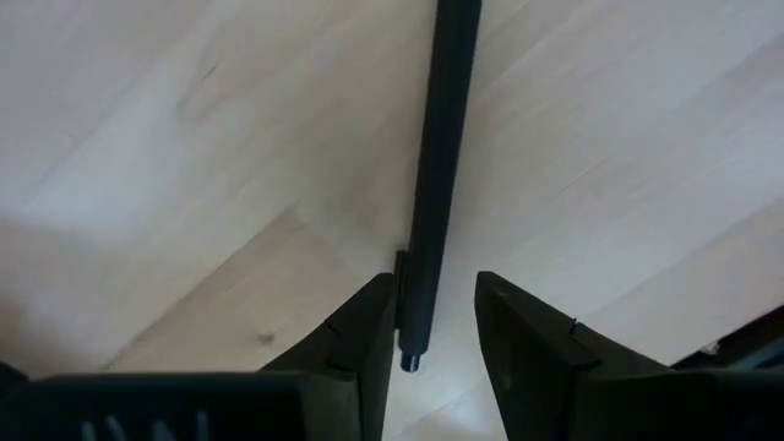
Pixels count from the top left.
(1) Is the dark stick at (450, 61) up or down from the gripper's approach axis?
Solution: up
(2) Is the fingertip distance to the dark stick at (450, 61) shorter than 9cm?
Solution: yes
